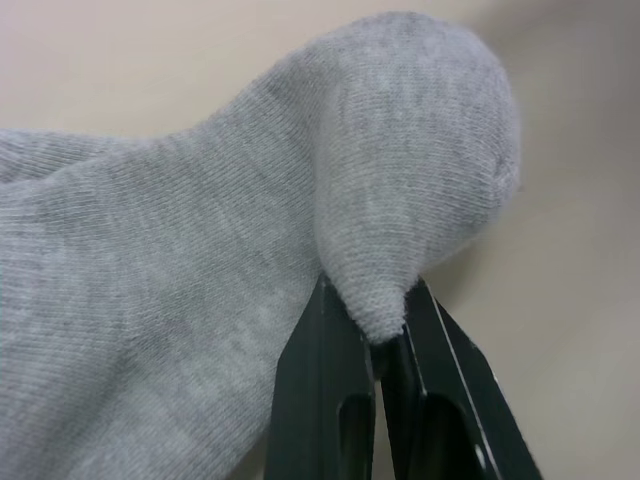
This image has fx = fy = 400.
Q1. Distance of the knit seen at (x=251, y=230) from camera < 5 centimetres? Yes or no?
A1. no

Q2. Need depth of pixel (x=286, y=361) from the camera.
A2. Pixel (x=286, y=361) sits about 6.3 centimetres away.

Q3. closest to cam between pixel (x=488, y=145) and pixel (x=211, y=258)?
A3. Pixel (x=488, y=145) is nearer.

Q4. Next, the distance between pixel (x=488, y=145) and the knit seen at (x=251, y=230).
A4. My estimate is 5.6 centimetres.

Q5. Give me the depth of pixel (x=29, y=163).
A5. It's roughly 9.6 centimetres from the lens.

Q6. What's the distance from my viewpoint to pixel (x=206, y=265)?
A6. 9.3 centimetres, roughly.

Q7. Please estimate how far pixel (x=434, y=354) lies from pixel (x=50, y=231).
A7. roughly 8.7 centimetres

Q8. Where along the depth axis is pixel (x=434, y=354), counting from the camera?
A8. Roughly 6.2 centimetres from the viewpoint.

